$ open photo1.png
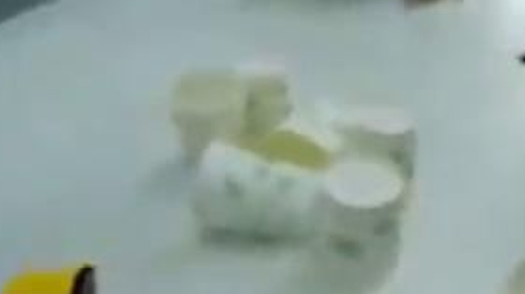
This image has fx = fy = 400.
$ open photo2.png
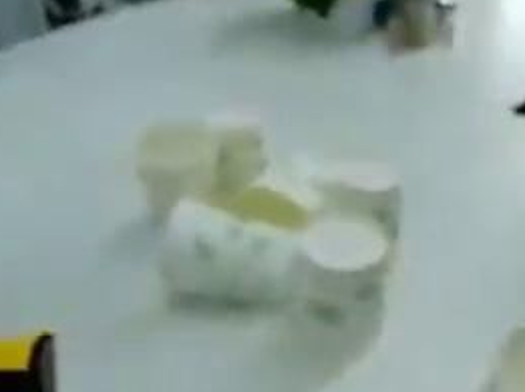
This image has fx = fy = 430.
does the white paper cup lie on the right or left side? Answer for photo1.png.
right
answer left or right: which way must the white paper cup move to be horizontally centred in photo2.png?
left
